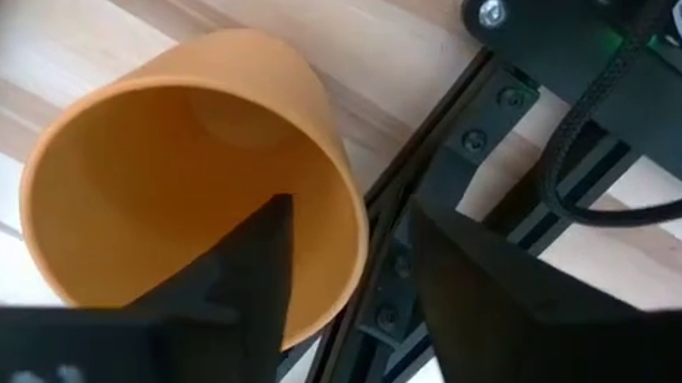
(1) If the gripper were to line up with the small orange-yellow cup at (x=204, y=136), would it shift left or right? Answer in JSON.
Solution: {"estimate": "left"}
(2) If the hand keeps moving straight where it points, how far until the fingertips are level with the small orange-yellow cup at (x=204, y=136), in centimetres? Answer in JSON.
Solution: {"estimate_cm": 8.3}
